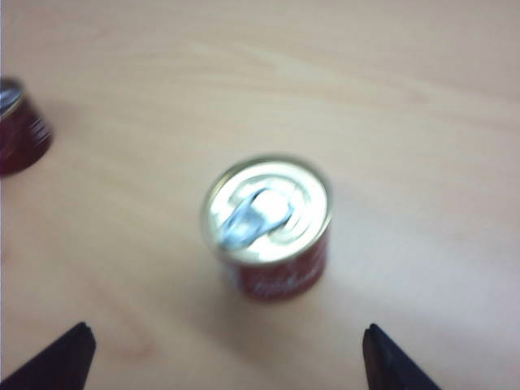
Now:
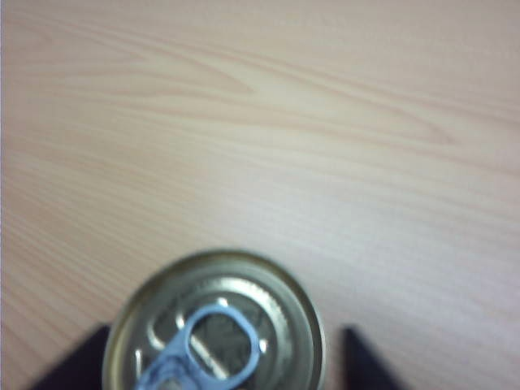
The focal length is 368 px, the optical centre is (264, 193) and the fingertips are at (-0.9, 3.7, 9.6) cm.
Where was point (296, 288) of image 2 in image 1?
[314, 179]
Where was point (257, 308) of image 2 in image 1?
[290, 188]
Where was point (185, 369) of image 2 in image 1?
[249, 216]
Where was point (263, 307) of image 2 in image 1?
[294, 187]
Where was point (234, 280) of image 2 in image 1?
[276, 174]
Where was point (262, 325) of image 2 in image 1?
[293, 196]
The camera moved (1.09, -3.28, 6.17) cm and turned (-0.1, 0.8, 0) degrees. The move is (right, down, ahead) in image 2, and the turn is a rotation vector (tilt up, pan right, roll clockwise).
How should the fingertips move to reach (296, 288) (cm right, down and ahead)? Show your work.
In image 1: (314, 179)
Lens distortion: small
Without the rotation = (314, 179) rotated by (0.1, -0.8, 0) degrees = (309, 178)
Shift in y = 178 - 288 = -110 px
Pixels from centre = 178 - 193 = -15 px
Depth = (focal length * move down - pixels from centre * move ahead) / shift = (368 * (-3.28) - (-15) * 6.17) / (-110) = (-1207.04 - (-92.55)) / (-110) = -1114.49 / (-110) = 10.1 cm
Right of the camera = (x - centre x) * depth / focal length = (296 - 264) * 10.1 / 368 = 0.9 cm
Down from the camera = (y - centre y) * depth / focal length = (288 - 193) * 10.1 / 368 = 2.6 cm
From the fingertips = (right, down, depth) - fingertips = (0.9, 2.6, 10.1) - (-0.9, 3.7, 9.6) = (1.8, -1.1, 0.5) cm
Between the fingers? maybe
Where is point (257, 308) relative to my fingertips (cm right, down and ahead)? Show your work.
In image 1: (290, 188)
Lens distortion: small
Without the rotation = (290, 188) rotated by (0.1, -0.8, 0) degrees = (285, 187)
Shift in y = 187 - 308 = -121 px
Pixels from centre = 187 - 193 = -6 px
Depth = (focal length * move down - pixels from centre * move ahead) / shift = (368 * (-3.28) - (-6) * 6.17) / (-121) = (-1207.04 - (-37.02)) / (-121) = -1170.02 / (-121) = 9.7 cm
Right of the camera = (x - centre x) * depth / focal length = (257 - 264) * 9.7 / 368 = -0.2 cm
Down from the camera = (y - centre y) * depth / focal length = (308 - 193) * 9.7 / 368 = 3.0 cm
From the fingertips = (right, down, depth) - fingertips = (-0.2, 3.0, 9.7) - (-0.9, 3.7, 9.6) = (0.7, -0.7, 0.1) cm
Between the fingers? yes
